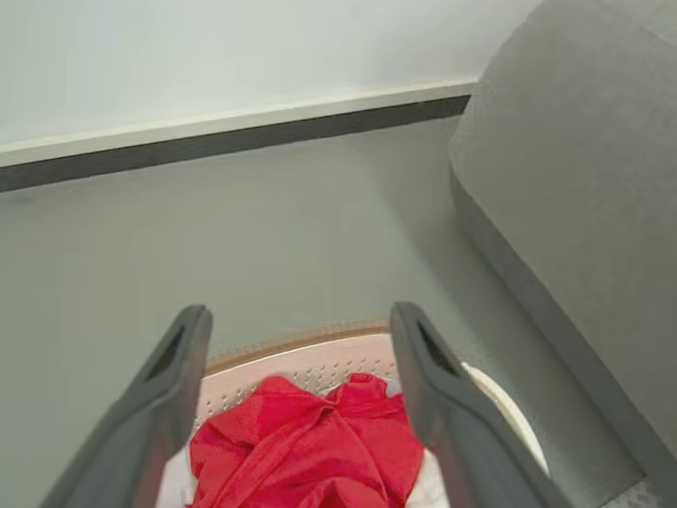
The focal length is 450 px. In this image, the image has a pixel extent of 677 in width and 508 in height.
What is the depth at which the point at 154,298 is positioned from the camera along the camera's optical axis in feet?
1.688

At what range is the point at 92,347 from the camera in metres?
0.463

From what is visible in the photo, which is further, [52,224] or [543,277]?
[52,224]

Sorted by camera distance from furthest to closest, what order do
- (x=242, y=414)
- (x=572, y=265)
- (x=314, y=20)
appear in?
1. (x=314, y=20)
2. (x=572, y=265)
3. (x=242, y=414)

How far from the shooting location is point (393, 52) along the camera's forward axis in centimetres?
69.3

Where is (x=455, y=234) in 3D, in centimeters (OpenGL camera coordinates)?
(16.8, 2.9, -66.8)

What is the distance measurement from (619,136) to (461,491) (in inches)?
16.06

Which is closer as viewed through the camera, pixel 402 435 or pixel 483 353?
pixel 402 435

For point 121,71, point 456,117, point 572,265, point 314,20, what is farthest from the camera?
point 456,117

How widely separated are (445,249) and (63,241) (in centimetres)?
51.6

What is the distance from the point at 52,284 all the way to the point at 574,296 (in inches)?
22.72

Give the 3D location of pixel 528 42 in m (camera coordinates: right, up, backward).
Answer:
(0.185, 0.208, -0.464)

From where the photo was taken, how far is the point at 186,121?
614 millimetres

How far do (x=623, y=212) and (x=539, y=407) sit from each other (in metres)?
0.246

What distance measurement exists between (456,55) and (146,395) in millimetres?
791

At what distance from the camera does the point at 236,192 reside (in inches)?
25.41

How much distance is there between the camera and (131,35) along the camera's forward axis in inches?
19.89

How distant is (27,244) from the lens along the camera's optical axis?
1.727ft

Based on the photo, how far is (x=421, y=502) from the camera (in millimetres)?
301

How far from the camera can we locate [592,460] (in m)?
0.493

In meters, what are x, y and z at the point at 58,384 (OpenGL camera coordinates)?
(-0.295, -0.138, -0.430)

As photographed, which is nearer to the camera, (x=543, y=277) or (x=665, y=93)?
(x=665, y=93)

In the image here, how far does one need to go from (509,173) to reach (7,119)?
1.930 feet
